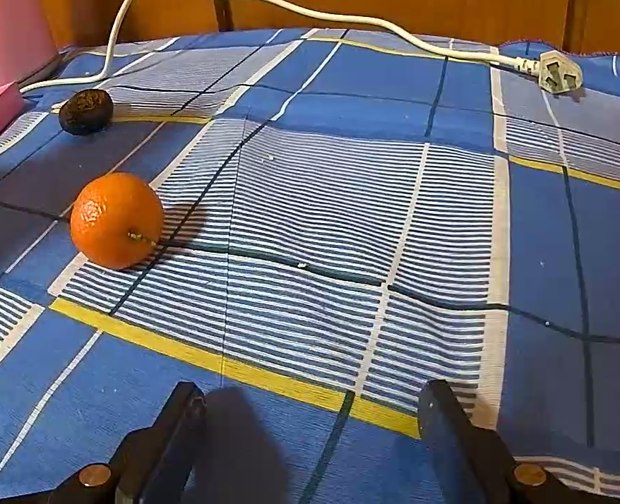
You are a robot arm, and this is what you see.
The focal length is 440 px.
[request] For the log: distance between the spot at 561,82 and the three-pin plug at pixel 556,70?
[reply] around 0.011 meters
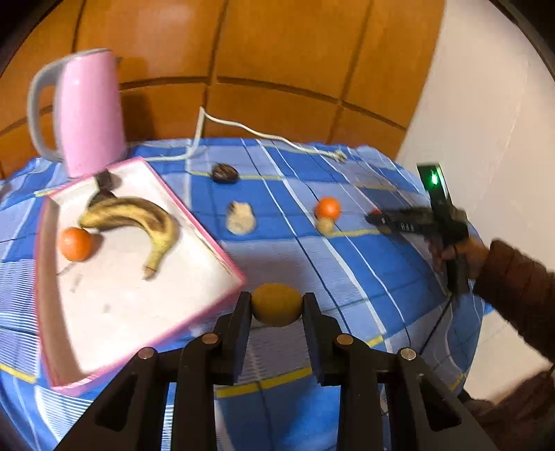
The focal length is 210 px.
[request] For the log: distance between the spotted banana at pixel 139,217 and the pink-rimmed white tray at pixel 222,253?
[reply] around 0.104 meters
